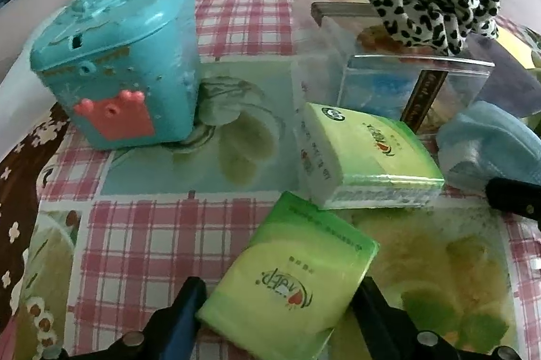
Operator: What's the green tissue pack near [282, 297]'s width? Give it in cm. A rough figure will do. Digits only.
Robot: 4
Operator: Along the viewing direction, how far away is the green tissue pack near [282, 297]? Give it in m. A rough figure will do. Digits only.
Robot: 0.10
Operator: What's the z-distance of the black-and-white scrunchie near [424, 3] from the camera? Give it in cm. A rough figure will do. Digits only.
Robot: 9
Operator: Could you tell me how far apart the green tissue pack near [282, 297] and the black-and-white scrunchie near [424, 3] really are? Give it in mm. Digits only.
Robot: 132
